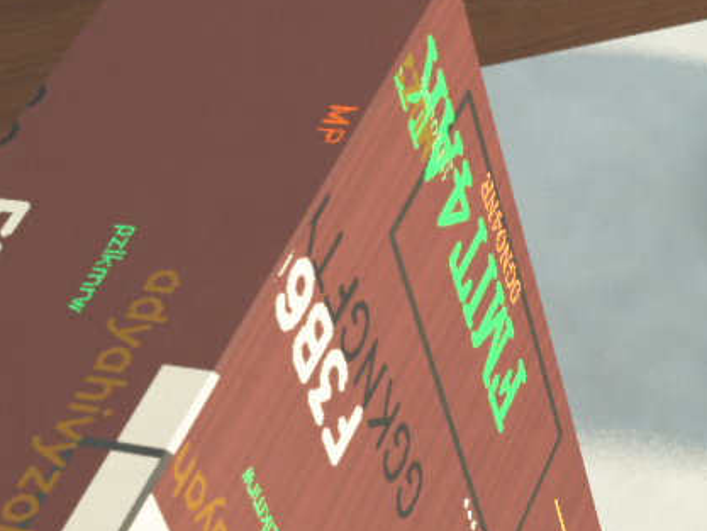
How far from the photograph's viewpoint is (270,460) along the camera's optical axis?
1.037ft

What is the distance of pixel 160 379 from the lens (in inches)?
11.90

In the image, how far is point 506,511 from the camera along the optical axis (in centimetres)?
39.7

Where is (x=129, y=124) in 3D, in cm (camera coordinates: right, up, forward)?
(-3.4, 2.1, 34.5)

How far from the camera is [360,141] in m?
0.331

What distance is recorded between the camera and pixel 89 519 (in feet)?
0.939

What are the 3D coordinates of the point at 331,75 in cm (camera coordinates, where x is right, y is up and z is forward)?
(-0.3, 2.8, 34.2)

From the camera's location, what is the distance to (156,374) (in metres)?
0.303

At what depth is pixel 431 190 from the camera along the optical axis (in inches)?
13.98

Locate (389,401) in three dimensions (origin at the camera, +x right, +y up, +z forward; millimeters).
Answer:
(5, -21, 349)

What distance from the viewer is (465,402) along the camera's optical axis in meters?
0.376

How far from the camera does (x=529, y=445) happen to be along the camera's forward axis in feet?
1.324
